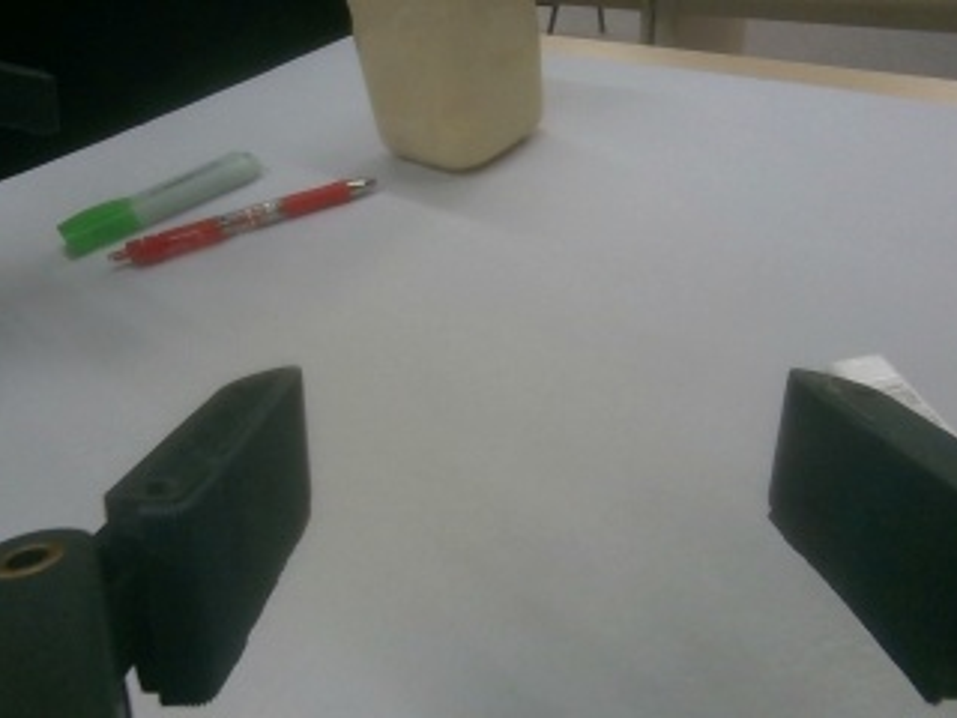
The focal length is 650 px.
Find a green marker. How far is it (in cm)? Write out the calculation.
Position in the image: (118, 216)
Edges: (63, 241), (256, 159)
Size in pixels = √((256 - 63)² + (241 - 159)²) = 210 px
Real size ≈ 11.9 cm
Depth = focal length × real size / size in pixels = 650 × 11.9 / 210 = 36.8 cm
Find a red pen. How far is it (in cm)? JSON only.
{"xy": [198, 234], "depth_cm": 35.0}
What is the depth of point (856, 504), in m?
0.08
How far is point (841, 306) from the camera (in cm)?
25.2
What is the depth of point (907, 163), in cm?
32.6
